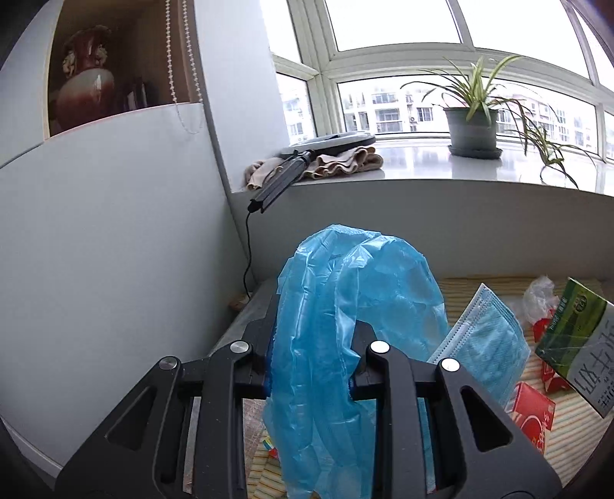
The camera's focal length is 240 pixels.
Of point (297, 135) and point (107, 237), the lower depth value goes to point (107, 237).
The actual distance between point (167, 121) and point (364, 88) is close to 89.8cm.
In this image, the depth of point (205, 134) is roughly 37.7cm.
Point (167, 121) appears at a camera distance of 29.8cm.
